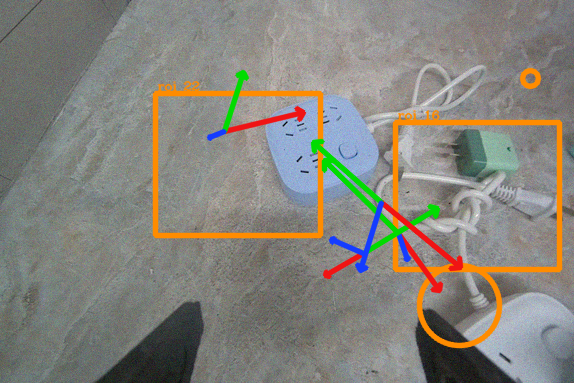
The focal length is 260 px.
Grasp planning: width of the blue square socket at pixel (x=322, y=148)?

97 mm

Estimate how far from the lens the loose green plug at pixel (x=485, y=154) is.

245 mm

